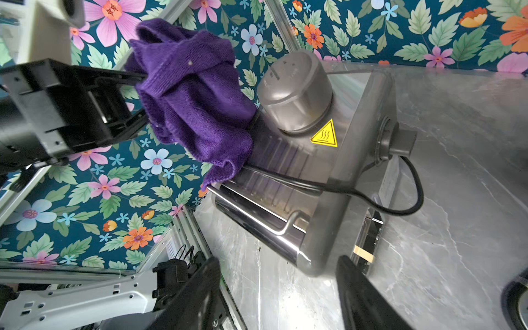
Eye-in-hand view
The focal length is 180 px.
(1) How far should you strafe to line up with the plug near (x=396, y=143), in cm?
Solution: right 12.4
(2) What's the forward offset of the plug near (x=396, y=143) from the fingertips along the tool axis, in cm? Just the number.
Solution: 11.3
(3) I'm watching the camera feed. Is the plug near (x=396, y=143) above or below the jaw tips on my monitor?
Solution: above
